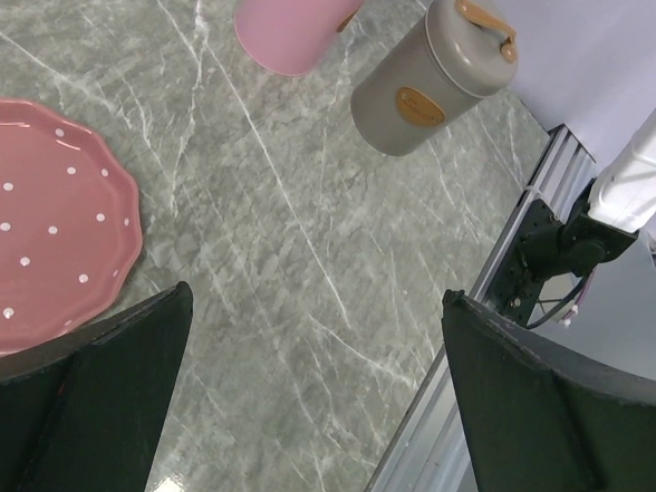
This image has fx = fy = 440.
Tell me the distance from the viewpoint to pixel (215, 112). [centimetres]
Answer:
43.9
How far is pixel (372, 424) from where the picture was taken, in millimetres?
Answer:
430
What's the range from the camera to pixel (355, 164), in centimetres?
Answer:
50.5
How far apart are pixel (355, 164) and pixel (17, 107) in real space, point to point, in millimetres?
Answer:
320
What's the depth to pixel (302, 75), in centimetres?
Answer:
50.4
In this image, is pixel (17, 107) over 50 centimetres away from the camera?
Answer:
No
